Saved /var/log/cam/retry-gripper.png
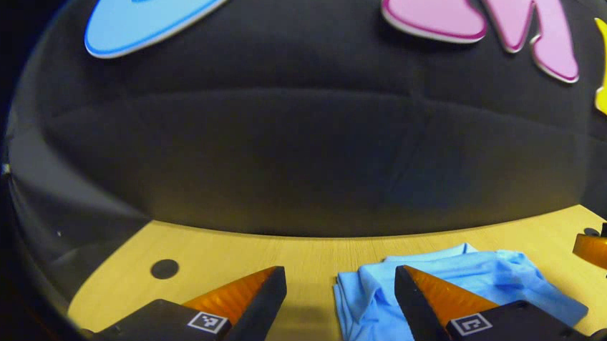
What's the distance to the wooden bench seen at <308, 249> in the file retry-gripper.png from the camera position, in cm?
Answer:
Estimated at 32.5 cm.
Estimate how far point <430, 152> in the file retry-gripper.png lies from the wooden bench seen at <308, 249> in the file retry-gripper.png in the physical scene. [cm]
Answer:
That's roughly 22.7 cm.
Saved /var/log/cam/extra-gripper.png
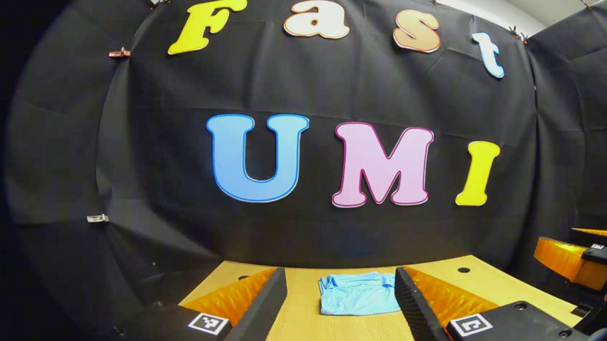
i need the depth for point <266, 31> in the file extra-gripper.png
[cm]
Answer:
Point <266, 31> in the file extra-gripper.png sits about 70.4 cm away.
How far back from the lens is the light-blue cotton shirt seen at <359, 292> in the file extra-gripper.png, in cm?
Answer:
63.5 cm, roughly.
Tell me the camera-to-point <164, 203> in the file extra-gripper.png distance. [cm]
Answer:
The camera is 73.9 cm from point <164, 203> in the file extra-gripper.png.
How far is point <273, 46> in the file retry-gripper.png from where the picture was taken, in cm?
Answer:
Close to 17.6 cm.
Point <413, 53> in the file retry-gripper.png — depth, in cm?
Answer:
Roughly 16.6 cm from the viewpoint.
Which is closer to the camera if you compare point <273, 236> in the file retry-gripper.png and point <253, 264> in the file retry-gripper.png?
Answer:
Point <253, 264> in the file retry-gripper.png is closest.
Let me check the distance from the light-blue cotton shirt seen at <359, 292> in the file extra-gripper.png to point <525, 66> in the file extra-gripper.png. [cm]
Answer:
Roughly 141.0 cm.
